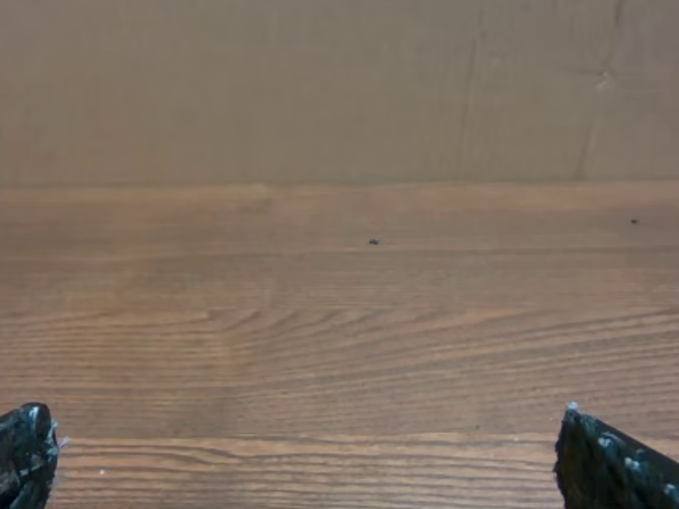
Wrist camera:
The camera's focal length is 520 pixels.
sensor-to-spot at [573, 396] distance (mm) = 332
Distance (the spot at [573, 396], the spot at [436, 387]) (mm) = 85
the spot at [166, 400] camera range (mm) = 323
